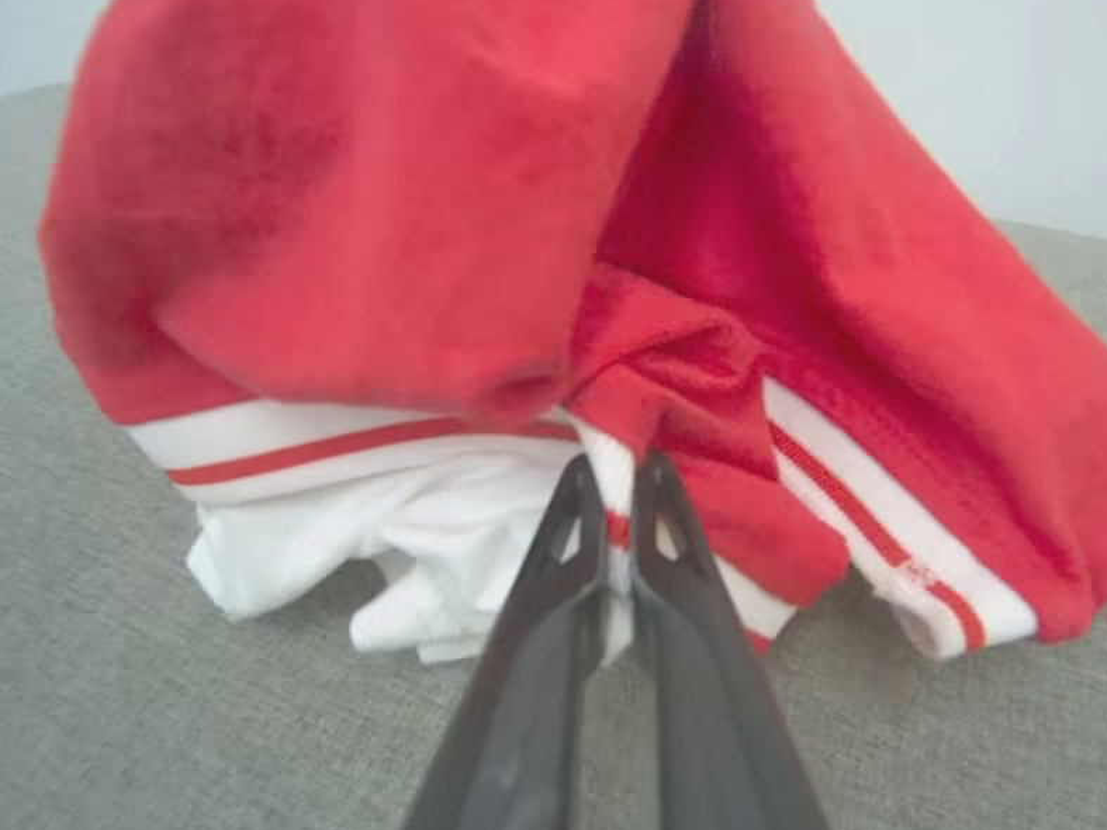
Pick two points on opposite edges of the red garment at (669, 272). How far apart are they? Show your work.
Actual size ~ 16.6 cm
Edge pixels: (42, 261), (1039, 279)
Size in pixels = sqrt((1039 - 42)**2 + (279 - 261)**2) = 997 px
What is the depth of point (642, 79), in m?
0.095
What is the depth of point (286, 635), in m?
0.149
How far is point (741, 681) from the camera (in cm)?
6.9
